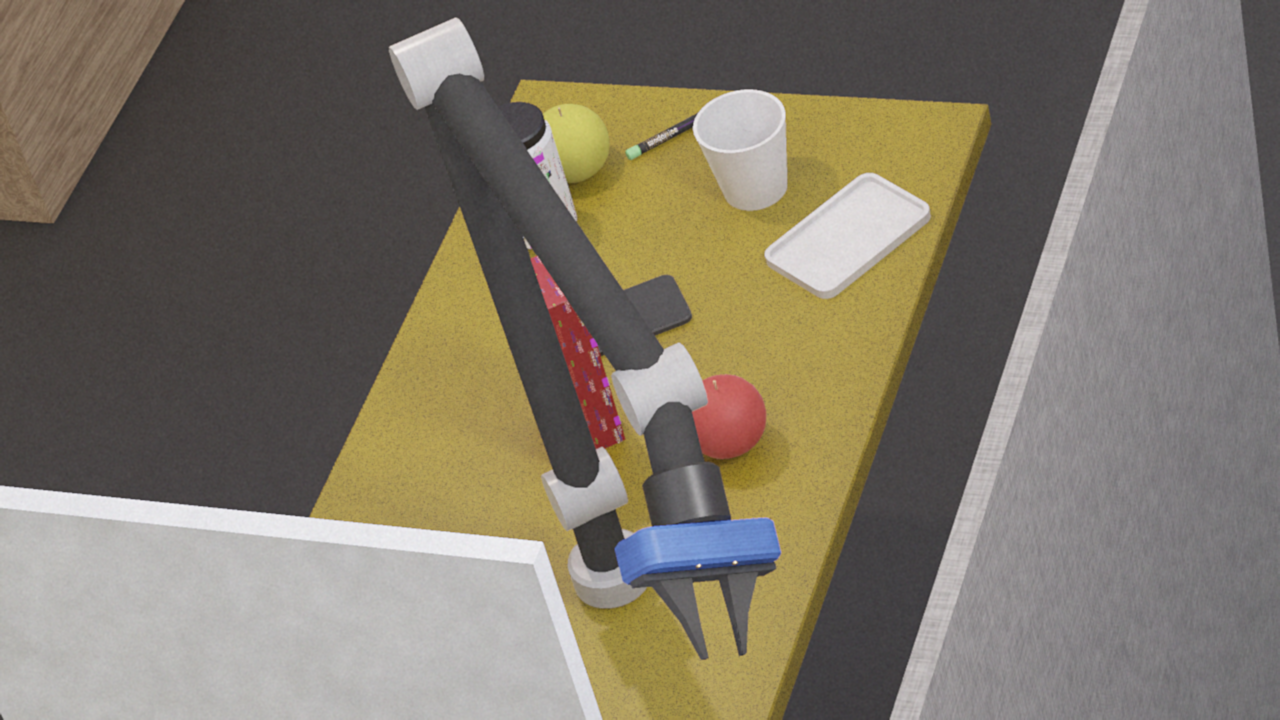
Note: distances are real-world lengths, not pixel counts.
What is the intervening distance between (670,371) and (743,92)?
0.755 metres

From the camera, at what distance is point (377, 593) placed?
2.523 metres

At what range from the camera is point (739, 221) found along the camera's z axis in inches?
135.41

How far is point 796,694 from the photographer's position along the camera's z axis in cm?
399.1

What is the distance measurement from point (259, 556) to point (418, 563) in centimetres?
13.0

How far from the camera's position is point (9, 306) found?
15.598ft

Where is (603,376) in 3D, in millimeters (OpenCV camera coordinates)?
(-33, 15, 3199)

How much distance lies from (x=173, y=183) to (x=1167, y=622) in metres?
2.058

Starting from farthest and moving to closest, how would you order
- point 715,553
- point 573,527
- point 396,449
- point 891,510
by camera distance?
point 891,510 > point 396,449 > point 573,527 > point 715,553

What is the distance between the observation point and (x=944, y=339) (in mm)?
4343

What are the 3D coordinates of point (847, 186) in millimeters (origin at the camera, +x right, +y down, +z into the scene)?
(202, -169, 3428)

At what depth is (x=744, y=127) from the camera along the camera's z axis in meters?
3.460

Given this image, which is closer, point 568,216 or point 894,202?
point 568,216

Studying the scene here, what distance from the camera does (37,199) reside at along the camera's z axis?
4.827 m

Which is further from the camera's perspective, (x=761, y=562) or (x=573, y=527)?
(x=573, y=527)

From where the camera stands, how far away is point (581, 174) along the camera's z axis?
3.496 meters

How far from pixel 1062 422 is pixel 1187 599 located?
565mm
